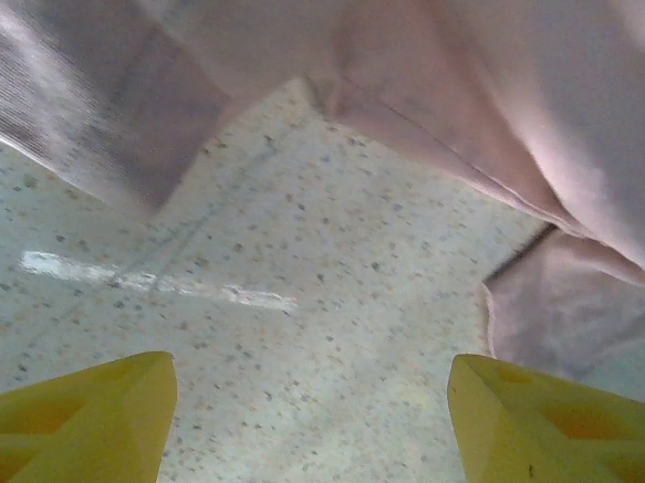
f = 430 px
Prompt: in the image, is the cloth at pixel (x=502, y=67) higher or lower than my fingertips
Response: higher

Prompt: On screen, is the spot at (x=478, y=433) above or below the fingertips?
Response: below

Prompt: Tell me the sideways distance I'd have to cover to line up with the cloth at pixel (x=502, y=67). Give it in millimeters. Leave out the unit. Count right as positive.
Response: 78

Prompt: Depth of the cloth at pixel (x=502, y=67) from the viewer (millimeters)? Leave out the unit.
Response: 177

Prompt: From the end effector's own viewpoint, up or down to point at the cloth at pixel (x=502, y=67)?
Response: up

